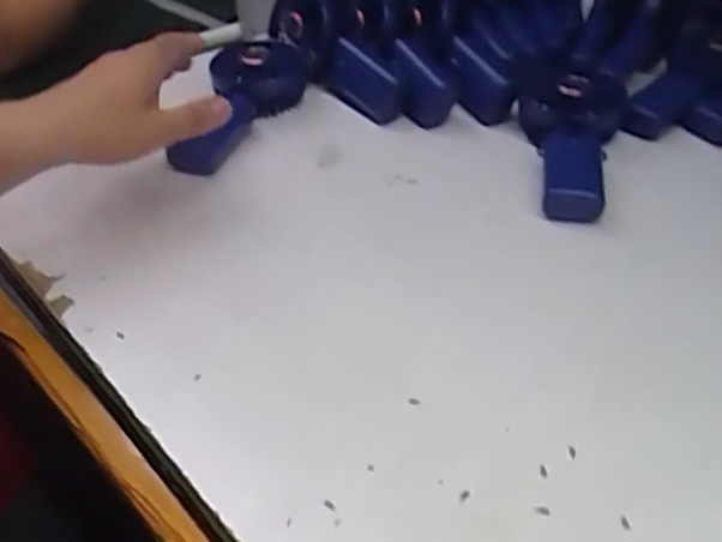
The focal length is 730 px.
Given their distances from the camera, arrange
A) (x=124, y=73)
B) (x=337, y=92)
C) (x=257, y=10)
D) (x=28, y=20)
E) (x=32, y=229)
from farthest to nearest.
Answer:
(x=28, y=20) → (x=257, y=10) → (x=337, y=92) → (x=32, y=229) → (x=124, y=73)

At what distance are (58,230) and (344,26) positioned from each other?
0.33 metres

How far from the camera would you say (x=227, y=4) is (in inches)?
44.04

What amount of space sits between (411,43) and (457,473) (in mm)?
434

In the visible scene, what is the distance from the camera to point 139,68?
50.5 centimetres

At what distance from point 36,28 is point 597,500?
105.2 centimetres

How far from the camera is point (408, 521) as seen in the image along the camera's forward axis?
34.3cm

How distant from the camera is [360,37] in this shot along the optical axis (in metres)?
0.69

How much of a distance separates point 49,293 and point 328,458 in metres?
0.23

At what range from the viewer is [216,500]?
351 mm

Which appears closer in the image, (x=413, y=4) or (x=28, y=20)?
(x=413, y=4)

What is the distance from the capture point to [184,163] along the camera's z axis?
1.951 ft

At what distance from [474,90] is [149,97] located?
322mm

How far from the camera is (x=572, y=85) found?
24.65 inches

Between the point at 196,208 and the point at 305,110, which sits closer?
the point at 196,208

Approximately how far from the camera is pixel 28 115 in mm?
486

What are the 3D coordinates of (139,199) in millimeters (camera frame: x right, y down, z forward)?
(-179, -58, 592)

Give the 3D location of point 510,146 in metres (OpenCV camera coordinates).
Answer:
(0.124, -0.103, 0.608)

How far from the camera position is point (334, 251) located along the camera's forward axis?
0.58 m

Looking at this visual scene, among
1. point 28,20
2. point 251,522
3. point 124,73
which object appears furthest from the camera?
point 28,20

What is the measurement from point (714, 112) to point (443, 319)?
30.5 centimetres

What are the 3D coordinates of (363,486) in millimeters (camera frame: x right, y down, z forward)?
(1, 106, 360)
